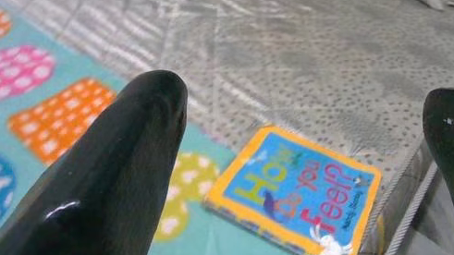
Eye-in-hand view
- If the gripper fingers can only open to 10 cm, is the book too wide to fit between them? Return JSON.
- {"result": true}
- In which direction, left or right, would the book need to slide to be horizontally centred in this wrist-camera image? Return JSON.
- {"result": "left"}
